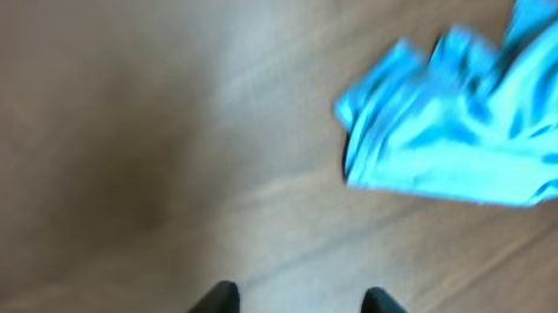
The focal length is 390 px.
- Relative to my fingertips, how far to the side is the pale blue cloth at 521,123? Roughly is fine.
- 19 cm right
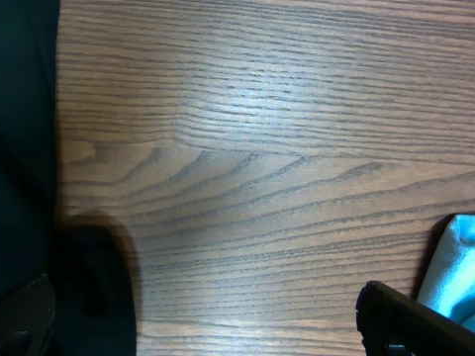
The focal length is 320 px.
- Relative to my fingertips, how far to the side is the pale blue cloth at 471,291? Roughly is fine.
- 18 cm right
